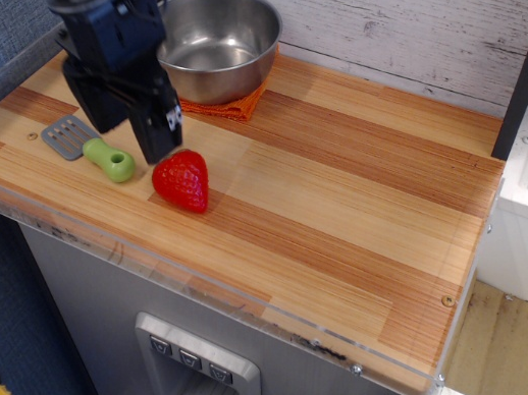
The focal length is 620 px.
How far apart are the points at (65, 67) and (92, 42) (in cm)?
6.1
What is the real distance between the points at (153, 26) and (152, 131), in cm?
6.1
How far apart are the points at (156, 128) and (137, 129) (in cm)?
1.3
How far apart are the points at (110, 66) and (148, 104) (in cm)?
3.0
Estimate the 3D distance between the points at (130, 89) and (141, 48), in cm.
2.5
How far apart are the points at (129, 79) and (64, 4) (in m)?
0.051
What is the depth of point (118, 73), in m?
0.347
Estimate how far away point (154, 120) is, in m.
0.353
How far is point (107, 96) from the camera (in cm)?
40.6
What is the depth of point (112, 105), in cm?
41.2
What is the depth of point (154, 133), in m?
0.357
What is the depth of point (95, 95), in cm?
39.8
